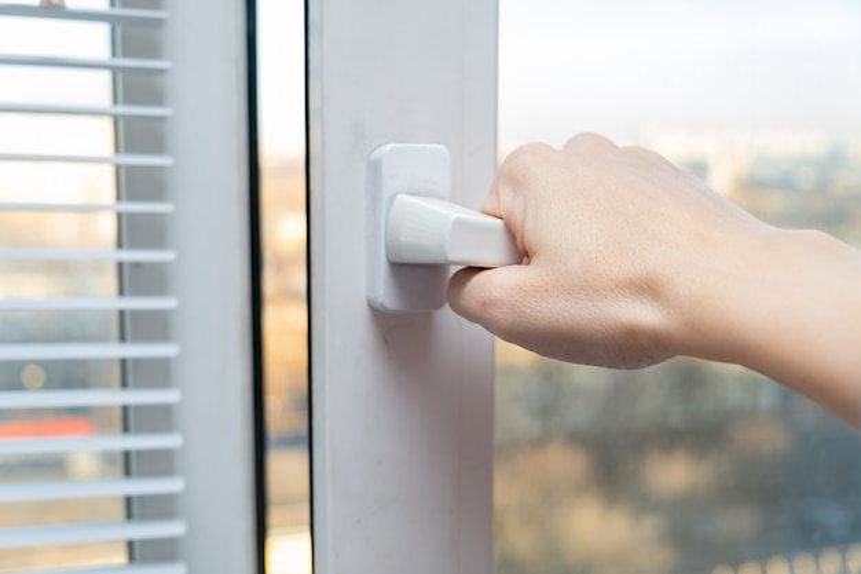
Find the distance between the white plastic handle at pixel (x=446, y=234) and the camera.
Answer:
From where the picture was taken, the white plastic handle at pixel (x=446, y=234) is about 22.2 inches away.
